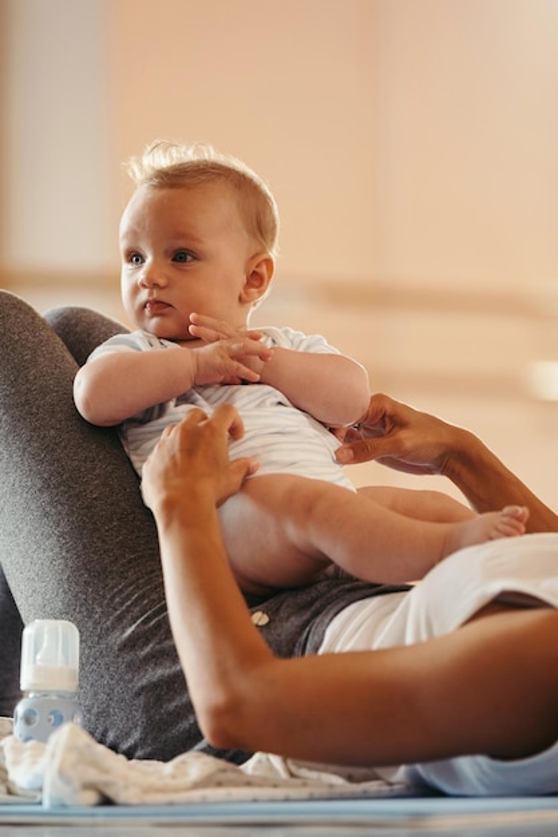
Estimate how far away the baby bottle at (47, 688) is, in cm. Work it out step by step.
Edges: (49, 619), (44, 742)
Real size ~ 11.5 cm
Apparent size = sqrt((49 - 44)**2 + (742 - 619)**2) = 123 px
Focal length ~ 2110 px
Depth = focal length * real size / apparent size = 2110 * 11.5 / 123 = 197.3 cm
